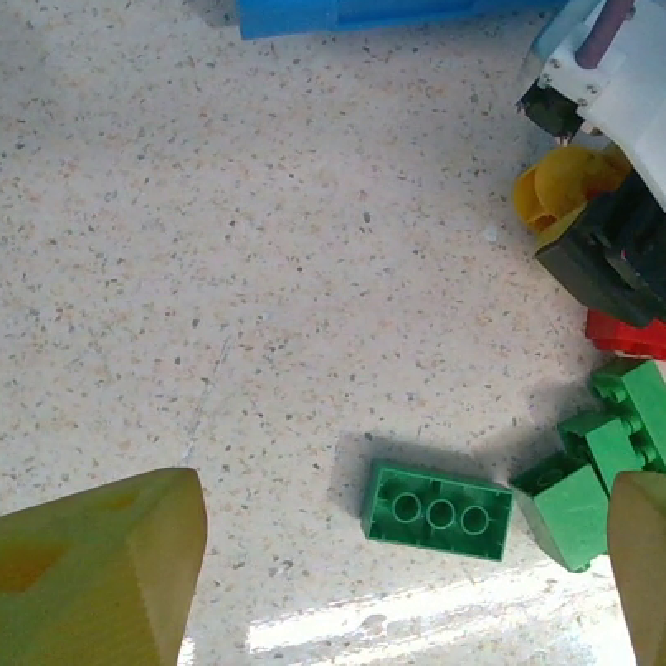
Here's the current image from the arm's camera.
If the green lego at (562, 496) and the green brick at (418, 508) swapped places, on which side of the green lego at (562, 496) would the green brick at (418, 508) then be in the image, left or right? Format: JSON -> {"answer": "right"}
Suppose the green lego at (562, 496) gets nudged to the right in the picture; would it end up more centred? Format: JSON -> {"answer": "no"}
